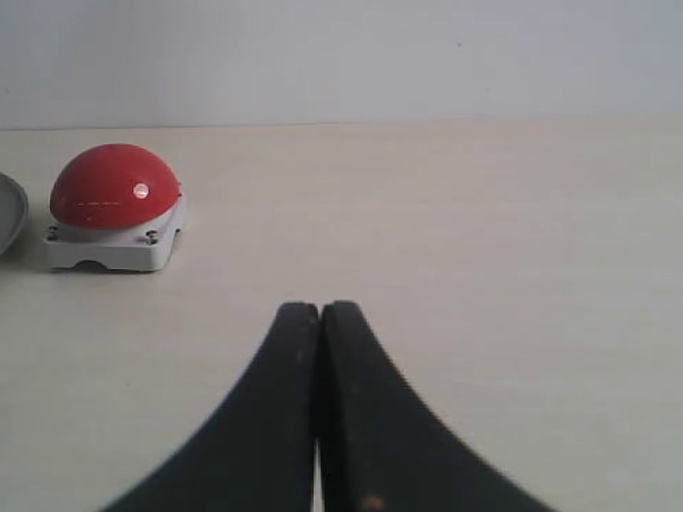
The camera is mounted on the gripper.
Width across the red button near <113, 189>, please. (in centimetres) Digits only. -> 9.5
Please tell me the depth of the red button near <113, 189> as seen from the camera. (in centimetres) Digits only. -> 47.4
